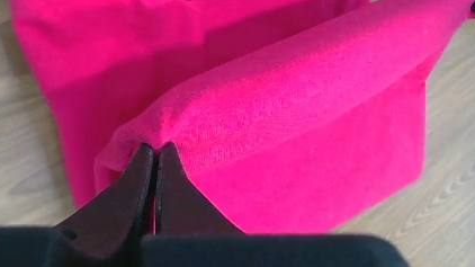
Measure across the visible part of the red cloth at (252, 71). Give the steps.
Real size: about 21.6 cm
Edge pixels: (52, 107), (450, 37)
Size in pixels = sqrt((450 - 52)^2 + (107 - 37)^2) = 404 px
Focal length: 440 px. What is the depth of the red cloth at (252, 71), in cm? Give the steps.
Distance from the camera = focal length * real size / size in pixels = 440 * 21.6 / 404 = 23.5 cm
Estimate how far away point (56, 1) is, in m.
0.202
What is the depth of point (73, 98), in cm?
21.7
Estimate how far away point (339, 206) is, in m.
0.325
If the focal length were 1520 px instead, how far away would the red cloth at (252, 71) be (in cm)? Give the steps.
Distance from the camera = focal length * real size / size in pixels = 1520 * 21.6 / 404 = 81.3 cm
